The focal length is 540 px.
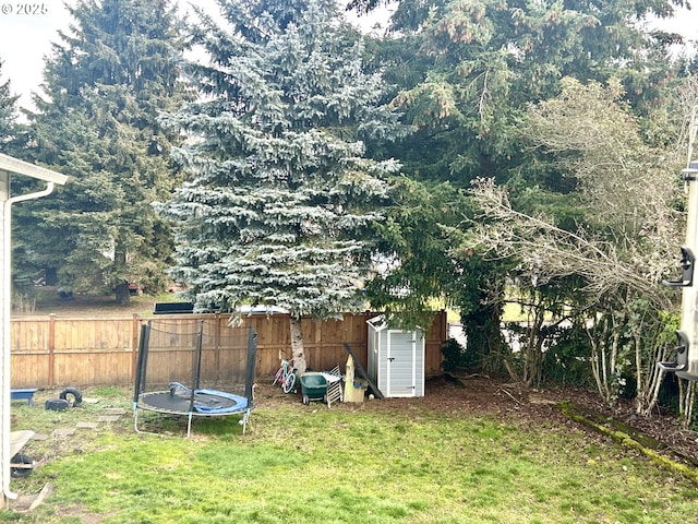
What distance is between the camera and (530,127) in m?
8.65

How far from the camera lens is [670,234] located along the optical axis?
6.38m

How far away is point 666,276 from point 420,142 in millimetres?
5454

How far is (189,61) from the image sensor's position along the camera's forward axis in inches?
380

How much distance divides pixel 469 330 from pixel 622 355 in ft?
11.8

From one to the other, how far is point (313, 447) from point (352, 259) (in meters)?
3.83

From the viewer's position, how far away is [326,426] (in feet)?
27.0

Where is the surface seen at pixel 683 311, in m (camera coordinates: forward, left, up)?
(2.54, -1.59, -0.24)

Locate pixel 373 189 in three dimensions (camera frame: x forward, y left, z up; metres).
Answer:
(9.20, -0.42, 1.25)

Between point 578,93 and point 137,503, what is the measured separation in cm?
786

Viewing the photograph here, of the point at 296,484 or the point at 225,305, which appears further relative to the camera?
the point at 225,305

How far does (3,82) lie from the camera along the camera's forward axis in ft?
61.8

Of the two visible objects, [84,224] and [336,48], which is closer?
[336,48]

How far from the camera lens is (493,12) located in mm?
9836

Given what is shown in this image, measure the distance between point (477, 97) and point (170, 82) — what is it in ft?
50.5

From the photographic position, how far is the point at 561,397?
380 inches

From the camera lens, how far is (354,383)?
974 centimetres

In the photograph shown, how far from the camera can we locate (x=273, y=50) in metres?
9.48

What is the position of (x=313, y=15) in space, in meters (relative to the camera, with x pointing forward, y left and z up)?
(9.41, 0.62, 4.32)

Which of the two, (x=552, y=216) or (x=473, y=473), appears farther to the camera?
(x=552, y=216)

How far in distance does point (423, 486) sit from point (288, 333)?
541 centimetres

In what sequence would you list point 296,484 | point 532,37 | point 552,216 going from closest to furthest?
point 296,484, point 552,216, point 532,37

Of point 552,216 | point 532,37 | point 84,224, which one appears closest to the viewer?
point 552,216
